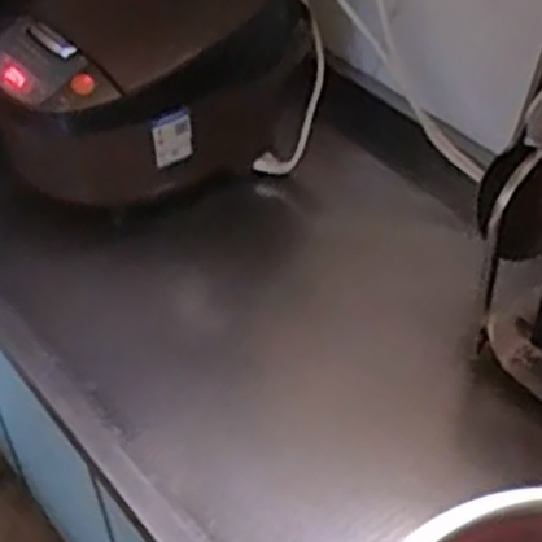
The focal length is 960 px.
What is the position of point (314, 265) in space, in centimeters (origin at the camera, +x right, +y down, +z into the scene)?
(5.2, -0.7, 116.5)

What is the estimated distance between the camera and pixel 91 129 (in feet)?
3.416

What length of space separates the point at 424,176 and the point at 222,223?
247mm

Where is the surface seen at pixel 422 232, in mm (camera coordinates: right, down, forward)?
(177, -44, 1135)

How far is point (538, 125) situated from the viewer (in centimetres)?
81.3

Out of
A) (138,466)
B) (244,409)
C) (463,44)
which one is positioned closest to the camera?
(138,466)

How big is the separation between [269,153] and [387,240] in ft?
0.602

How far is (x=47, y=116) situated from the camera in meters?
1.044

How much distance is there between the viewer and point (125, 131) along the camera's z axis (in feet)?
3.402

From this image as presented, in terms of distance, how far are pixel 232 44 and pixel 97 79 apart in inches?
6.16

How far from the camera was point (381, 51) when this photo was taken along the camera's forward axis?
1170 millimetres

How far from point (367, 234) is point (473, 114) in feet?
0.601

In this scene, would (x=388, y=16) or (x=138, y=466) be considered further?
(x=388, y=16)

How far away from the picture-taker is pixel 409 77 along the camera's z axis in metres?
1.147

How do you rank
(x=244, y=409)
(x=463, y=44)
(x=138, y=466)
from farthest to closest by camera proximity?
(x=463, y=44) > (x=244, y=409) > (x=138, y=466)

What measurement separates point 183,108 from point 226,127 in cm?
9.1

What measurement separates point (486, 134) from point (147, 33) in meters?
0.407

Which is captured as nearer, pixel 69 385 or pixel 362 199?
pixel 69 385

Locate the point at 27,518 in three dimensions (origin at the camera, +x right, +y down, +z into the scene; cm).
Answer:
(-45.8, 46.5, 177.2)

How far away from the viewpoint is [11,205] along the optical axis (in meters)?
1.297

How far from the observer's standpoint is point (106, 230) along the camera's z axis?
3.684 ft

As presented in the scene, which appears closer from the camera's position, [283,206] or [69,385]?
[69,385]

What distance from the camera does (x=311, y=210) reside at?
1178mm
